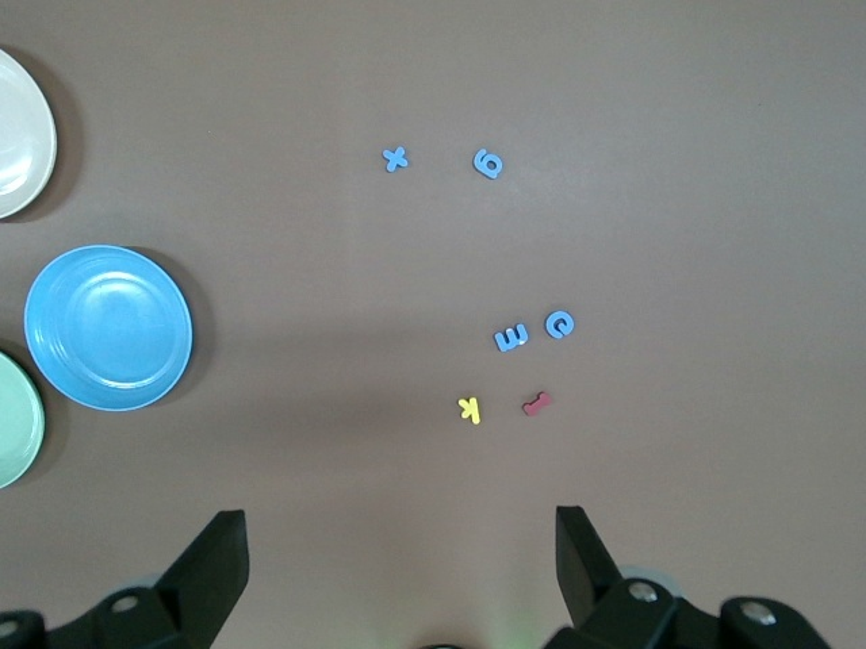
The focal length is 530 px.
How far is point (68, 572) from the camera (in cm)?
69.1
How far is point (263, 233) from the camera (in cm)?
61.6
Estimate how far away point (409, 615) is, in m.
0.693
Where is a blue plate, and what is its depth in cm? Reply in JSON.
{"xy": [106, 317], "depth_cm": 62.4}
